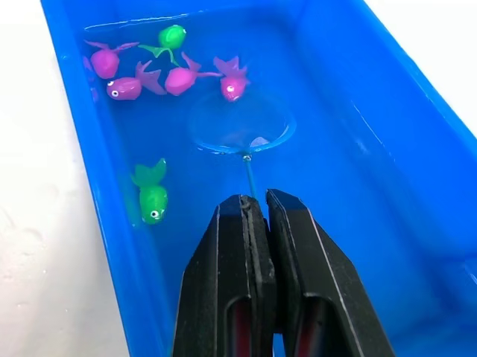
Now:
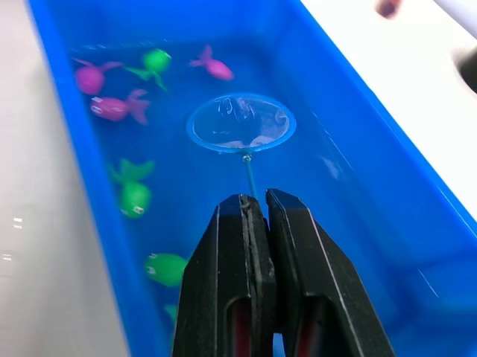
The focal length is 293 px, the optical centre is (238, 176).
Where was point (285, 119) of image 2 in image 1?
moved
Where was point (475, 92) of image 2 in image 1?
out of view
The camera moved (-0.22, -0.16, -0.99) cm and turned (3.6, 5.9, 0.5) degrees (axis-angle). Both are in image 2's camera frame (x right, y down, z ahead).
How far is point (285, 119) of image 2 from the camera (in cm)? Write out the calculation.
Match in image 1: it moved, so can't triangulate
Depth by eye ~ 19.7 cm
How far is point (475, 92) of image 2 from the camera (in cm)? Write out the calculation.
Match in image 1: out of view, so can't triangulate
Depth by eye ~ 38.1 cm
